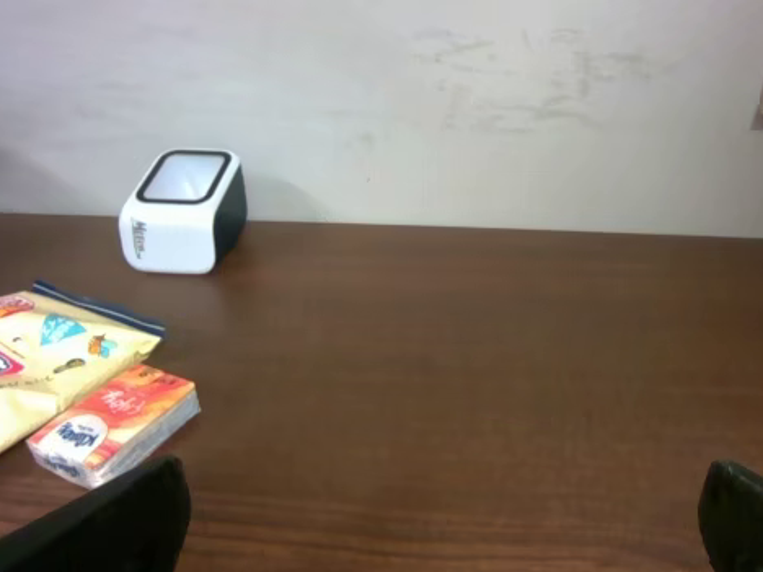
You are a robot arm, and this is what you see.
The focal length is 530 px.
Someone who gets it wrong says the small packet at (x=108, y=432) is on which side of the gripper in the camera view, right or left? right
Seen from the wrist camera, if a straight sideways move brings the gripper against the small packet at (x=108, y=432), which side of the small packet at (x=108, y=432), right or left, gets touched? right
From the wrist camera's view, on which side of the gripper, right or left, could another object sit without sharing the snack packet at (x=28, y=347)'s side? right
